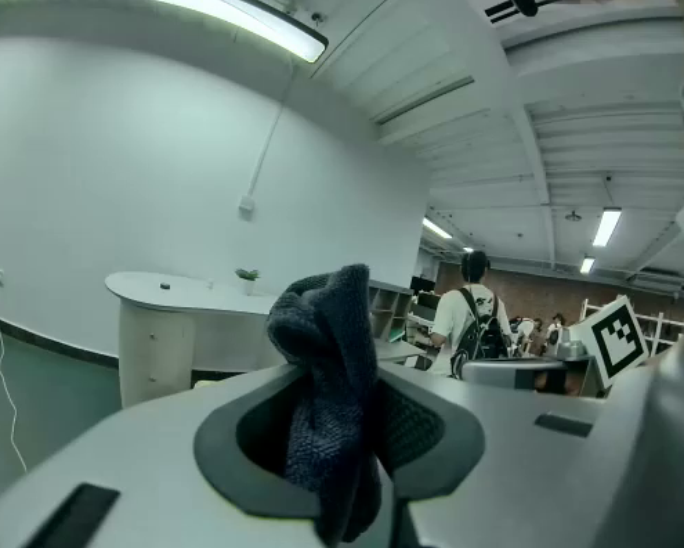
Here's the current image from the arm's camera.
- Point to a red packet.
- There isn't a red packet in this view.
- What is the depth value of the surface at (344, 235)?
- around 184 centimetres
